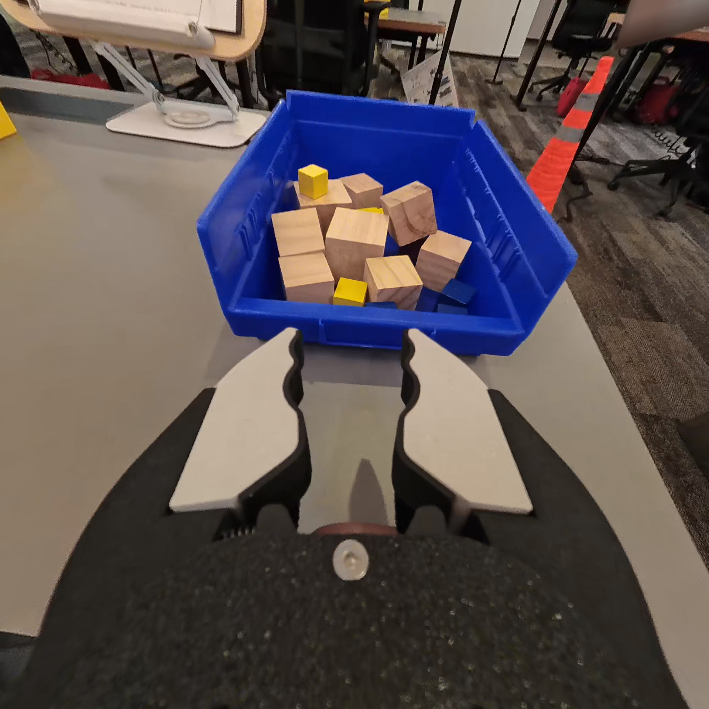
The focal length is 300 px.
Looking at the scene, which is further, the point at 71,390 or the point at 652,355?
the point at 652,355

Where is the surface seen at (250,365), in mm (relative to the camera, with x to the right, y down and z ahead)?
(-35, 4, 101)

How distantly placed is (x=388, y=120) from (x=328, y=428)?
0.354m

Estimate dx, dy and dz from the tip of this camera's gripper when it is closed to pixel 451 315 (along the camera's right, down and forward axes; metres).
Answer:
(0.068, -0.017, 0.063)

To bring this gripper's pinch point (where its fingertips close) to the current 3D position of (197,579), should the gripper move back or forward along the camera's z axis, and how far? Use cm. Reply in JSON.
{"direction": "back", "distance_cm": 9.7}

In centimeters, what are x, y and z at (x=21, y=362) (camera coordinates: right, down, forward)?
(-24.1, 0.6, 21.6)

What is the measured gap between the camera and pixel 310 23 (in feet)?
4.187

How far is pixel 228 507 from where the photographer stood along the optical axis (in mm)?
61

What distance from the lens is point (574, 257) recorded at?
0.169 metres

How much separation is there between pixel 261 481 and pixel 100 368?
22.7 centimetres

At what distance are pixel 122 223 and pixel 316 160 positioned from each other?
235 millimetres

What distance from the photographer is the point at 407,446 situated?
0.074 metres

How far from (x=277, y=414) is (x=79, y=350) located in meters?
0.238

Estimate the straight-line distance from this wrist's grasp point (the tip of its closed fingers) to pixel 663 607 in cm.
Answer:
21.8

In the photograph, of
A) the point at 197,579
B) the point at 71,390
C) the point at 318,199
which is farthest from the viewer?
the point at 318,199

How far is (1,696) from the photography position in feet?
0.400

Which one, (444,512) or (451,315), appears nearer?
(444,512)

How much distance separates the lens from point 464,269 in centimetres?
28.9

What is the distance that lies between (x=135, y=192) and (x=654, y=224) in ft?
8.871

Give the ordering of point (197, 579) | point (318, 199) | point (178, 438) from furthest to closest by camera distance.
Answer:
point (318, 199), point (178, 438), point (197, 579)

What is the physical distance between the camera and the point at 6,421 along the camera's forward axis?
190 millimetres

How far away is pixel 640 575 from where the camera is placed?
165mm

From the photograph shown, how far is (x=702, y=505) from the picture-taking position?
0.855 metres

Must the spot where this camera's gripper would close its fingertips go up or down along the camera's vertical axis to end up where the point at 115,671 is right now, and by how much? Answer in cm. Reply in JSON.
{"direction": "down", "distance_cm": 5.1}

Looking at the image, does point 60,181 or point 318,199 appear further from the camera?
point 60,181

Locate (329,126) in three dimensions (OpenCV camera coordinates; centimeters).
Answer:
(-2.9, -26.7, 34.7)

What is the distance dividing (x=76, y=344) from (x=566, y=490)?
0.311 metres
